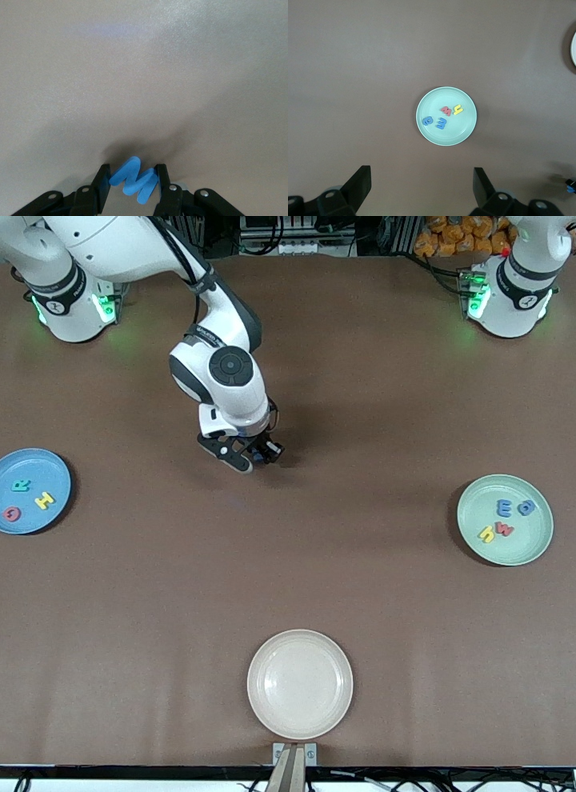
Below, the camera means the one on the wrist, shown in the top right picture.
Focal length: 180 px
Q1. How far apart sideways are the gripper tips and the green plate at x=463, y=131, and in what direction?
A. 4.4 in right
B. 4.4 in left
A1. A. 4.4 in right

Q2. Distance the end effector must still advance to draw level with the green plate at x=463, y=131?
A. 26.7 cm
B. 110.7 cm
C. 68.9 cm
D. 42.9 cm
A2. D. 42.9 cm

